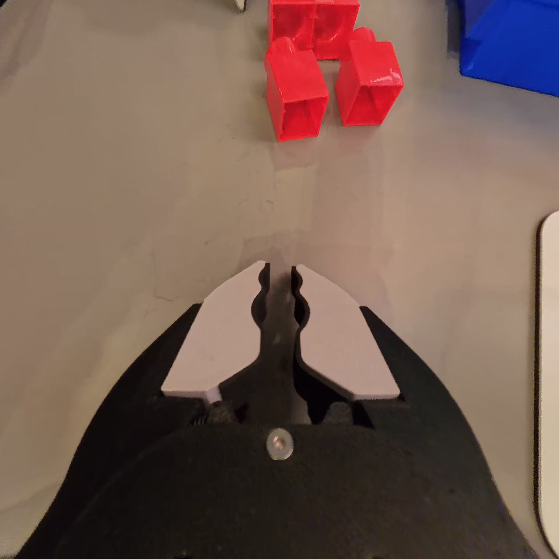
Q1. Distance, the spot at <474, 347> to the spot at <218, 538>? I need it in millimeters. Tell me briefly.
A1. Just about 177 mm.

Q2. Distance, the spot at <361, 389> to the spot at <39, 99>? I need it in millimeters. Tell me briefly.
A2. Just about 263 mm.

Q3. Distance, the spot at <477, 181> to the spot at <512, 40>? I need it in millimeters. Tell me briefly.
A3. Just about 104 mm.

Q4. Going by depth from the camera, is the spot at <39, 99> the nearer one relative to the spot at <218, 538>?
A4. nope

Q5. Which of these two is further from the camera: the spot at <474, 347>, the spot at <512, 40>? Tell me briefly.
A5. The spot at <512, 40>, it's more distant.

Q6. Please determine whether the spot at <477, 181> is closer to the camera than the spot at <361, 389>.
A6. nope

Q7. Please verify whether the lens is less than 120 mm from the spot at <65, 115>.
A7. nope

